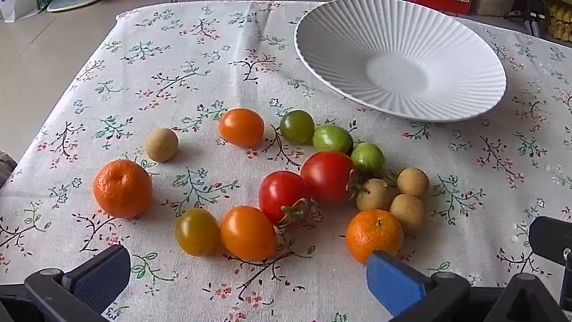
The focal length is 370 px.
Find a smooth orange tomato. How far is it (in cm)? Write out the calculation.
Position in the image: (247, 230)
Opposite edges: (221, 233), (275, 233)
Size in pixels = 275 − 221 = 54 px
True size ≈ 3.4 cm
Depth = focal length × true size ÷ size in pixels = 370 × 3.4 ÷ 54 = 23.3 cm
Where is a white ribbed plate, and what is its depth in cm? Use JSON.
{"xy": [401, 58], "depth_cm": 35.9}
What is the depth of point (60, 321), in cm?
7.0
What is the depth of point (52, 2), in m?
1.29
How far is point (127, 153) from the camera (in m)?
0.30
